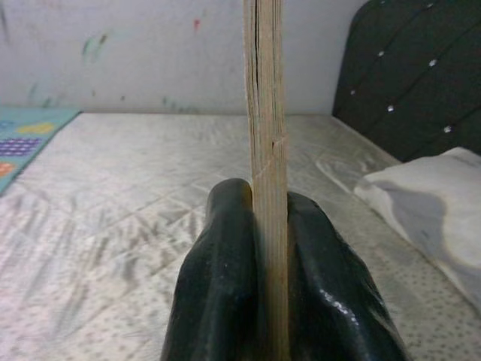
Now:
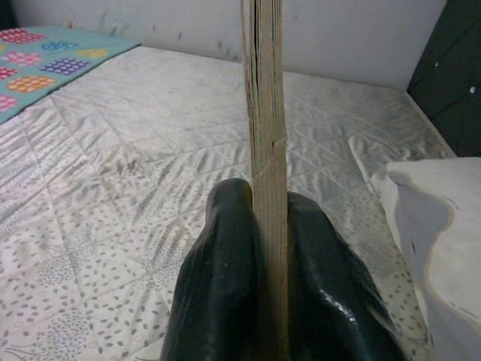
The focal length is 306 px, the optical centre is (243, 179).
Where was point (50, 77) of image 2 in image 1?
[4, 162]
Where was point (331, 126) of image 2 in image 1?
[298, 155]
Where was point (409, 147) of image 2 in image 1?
[362, 160]
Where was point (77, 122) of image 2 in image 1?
[68, 203]
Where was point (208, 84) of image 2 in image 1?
[173, 139]
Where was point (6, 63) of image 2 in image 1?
out of view
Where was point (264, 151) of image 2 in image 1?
moved
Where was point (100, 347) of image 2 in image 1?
out of view
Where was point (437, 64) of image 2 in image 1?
[353, 92]
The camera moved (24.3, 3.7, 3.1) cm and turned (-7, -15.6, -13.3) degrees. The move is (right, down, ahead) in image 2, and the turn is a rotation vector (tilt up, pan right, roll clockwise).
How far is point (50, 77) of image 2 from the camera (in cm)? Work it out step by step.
Match in image 1: (4, 162)
Lens distortion: small
Without the rotation = (4, 162) rotated by (7, 15.6, 13.3) degrees = (125, 90)
Disparity in x = 125 - 50 = 75 px
Pixels from centre = 125 - 243 = -118 px
Depth = (focal length * move right - pixels from centre * move ahead) / disparity = (306 * 24.3 - (-118) * 3.1) / 75 = (7435.8 - (-365.8)) / 75 = 7801.6 / 75 = 104.0 cm
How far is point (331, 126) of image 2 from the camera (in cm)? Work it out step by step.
Match in image 1: (298, 155)
Lens distortion: small
Without the rotation = (298, 155) rotated by (7, 15.6, 13.3) degrees = (401, 138)
Disparity in x = 401 - 331 = 70 px
Pixels from centre = 401 - 243 = 158 px
Depth = (focal length * move right - pixels from centre * move ahead) / disparity = (306 * 24.3 - 158 * 3.1) / 70 = (7435.8 - 489.8) / 70 = 6946 / 70 = 99.2 cm
